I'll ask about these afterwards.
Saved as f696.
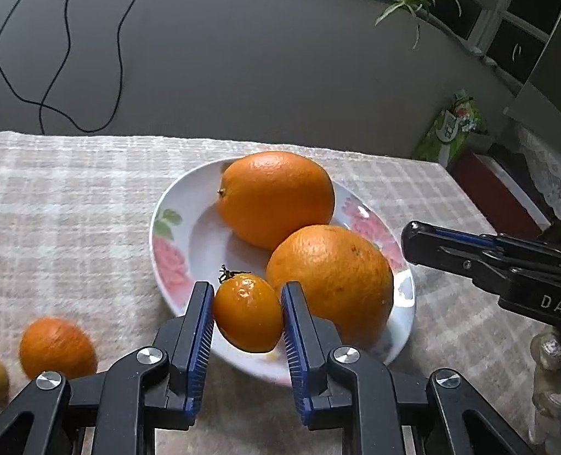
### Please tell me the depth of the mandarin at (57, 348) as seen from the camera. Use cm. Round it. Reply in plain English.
Looks like 11 cm.

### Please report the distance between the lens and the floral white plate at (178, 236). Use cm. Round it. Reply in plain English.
The depth is 20 cm.

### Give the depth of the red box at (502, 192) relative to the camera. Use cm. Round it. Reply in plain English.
The red box at (502, 192) sits about 76 cm away.

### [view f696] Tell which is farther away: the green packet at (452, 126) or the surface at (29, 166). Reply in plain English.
The green packet at (452, 126), it's more distant.

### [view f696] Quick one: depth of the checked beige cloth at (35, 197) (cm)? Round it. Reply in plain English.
I'd say 20 cm.

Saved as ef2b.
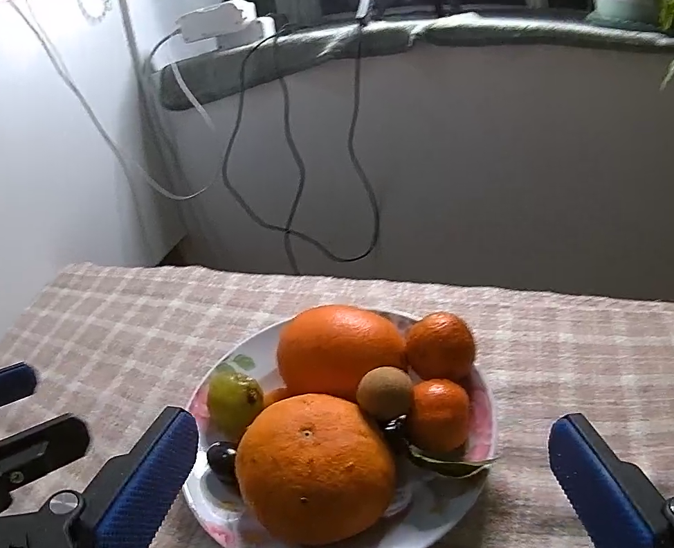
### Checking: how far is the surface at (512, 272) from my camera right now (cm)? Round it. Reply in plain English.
I'd say 63 cm.

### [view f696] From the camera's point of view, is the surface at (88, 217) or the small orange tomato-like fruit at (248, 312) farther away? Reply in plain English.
The surface at (88, 217) is deeper.

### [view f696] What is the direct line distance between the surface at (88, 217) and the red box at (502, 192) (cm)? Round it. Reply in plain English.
91 cm

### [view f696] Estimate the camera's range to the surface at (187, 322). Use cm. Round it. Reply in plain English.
The depth is 10 cm.

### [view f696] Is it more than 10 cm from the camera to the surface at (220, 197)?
Yep

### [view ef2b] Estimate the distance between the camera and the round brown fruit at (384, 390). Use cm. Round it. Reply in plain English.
19 cm, roughly.

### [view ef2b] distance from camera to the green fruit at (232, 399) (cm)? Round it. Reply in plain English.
23 cm.

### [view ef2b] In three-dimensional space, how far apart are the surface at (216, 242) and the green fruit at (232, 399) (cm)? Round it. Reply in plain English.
Estimated: 60 cm.

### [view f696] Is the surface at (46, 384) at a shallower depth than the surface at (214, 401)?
Yep

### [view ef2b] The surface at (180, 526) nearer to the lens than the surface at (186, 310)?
Yep

